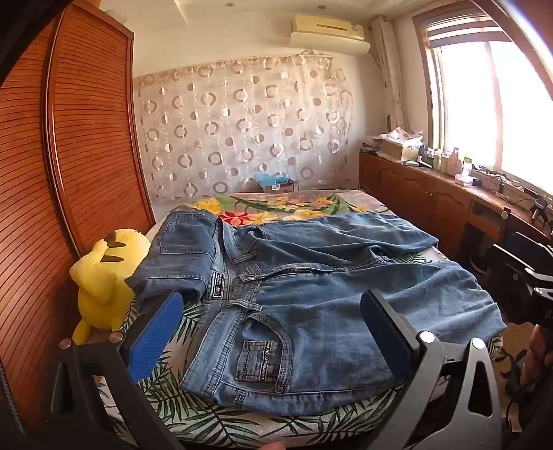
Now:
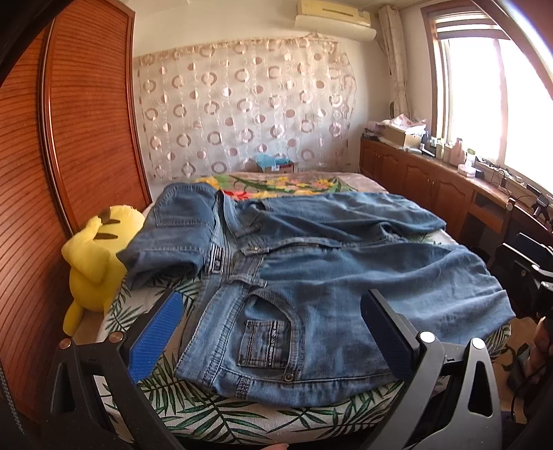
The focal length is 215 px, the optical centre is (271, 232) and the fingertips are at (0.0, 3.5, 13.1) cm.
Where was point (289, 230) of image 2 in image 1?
[283, 256]
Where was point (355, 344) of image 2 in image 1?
[338, 362]
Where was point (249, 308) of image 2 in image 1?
[246, 330]
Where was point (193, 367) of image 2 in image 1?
[197, 381]
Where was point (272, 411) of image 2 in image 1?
[264, 418]
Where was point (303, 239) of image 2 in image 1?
[297, 265]
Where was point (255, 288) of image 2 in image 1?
[251, 312]
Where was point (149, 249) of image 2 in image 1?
[155, 277]
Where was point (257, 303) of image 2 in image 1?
[253, 325]
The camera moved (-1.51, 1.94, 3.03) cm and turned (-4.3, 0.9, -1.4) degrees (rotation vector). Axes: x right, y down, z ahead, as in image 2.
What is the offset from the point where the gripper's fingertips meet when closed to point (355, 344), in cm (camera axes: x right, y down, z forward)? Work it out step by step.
In image 1: (338, 362)
Lens distortion: too large to triangulate
Depth by eye ~ 18.5 cm
Right of the camera ~ 8.5 cm
Down from the camera ~ 11.4 cm
Offset = (right, down, depth) - fingertips = (8.5, 11.4, 18.5) - (0.0, 3.5, 13.1) = (8.5, 7.9, 5.4) cm
Would closing now pinch that exact spot? no
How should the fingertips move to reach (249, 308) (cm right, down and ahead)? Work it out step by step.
In image 1: (246, 330)
Lens distortion: small
Without the rotation = (246, 330) rotated by (4.3, -0.9, 1.4) degrees = (241, 311)
Shift in x = 241 - 249 = -8 px, too small to triangulate
Depth by eye ~ 24.8 cm
Right of the camera ~ -2.7 cm
Down from the camera ~ 9.2 cm
Offset = (right, down, depth) - fingertips = (-2.7, 9.2, 24.8) - (0.0, 3.5, 13.1) = (-2.7, 5.7, 11.7) cm
Would closing now pinch that exact spot? no
